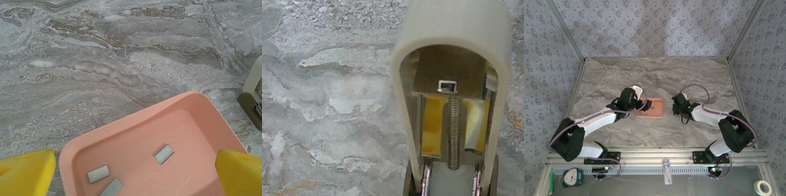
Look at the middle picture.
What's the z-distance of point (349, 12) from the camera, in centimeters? 14.3 cm
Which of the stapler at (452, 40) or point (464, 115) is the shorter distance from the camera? the stapler at (452, 40)
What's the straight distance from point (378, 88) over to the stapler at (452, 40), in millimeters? 81 mm
